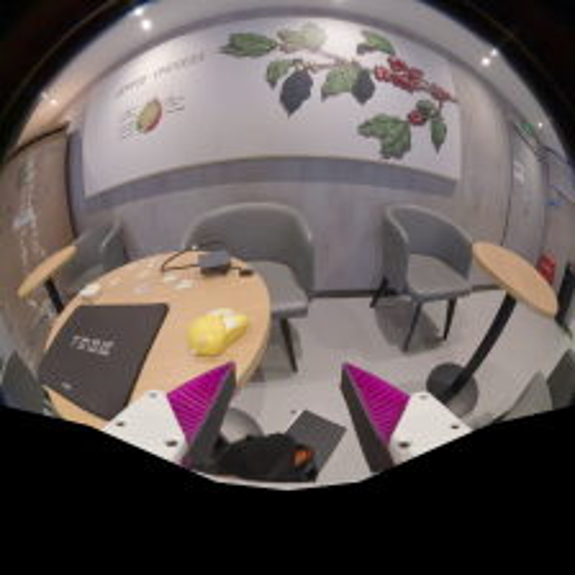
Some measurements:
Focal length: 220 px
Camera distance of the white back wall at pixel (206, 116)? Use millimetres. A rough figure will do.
998 mm

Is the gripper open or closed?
The gripper is open.

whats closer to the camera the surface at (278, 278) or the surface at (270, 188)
the surface at (278, 278)

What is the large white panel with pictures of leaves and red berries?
It is a coffee-themed wall mural or sign.

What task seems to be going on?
Possibly picking up or tidying items at a table

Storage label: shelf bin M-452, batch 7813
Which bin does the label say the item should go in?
M-452

